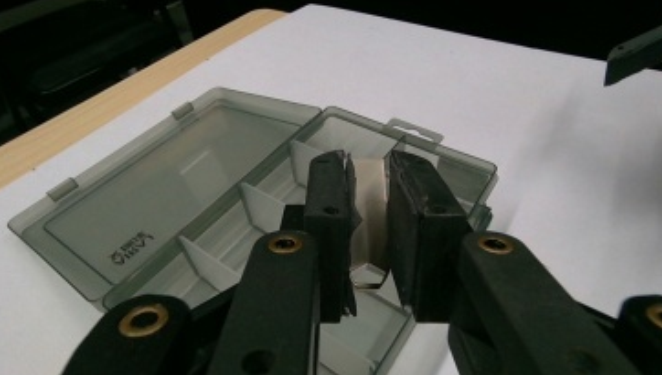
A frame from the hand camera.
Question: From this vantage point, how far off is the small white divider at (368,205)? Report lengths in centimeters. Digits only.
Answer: 9.8

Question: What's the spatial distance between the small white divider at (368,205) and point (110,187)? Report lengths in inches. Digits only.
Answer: 10.6

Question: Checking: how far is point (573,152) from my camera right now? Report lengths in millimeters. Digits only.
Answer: 309

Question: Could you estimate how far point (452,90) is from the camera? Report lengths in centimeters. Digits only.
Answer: 37.8

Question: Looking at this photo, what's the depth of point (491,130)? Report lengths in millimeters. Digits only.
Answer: 334

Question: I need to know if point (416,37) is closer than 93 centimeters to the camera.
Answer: yes

